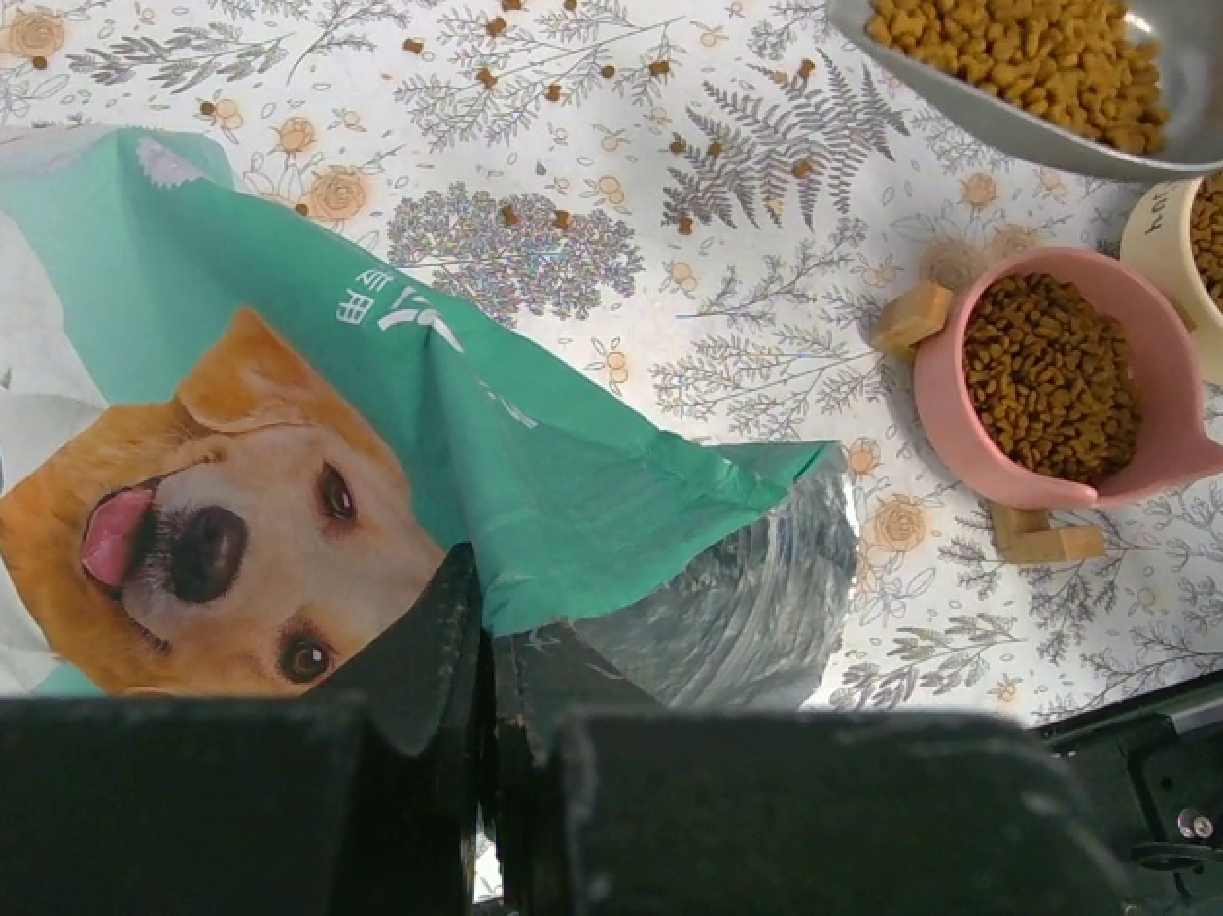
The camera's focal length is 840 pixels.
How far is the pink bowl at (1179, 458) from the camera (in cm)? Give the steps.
Actual size ≈ 13.1 cm
Opposite edges: (930, 438), (1187, 335)
Size in the image = sqrt((1187 - 930)^2 + (438 - 335)^2) = 277 px
Depth = focal length * actual size / size in the image = 840 * 13.1 / 277 = 39.7 cm
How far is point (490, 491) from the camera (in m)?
0.13
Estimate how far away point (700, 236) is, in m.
0.44
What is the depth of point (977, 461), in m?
0.40
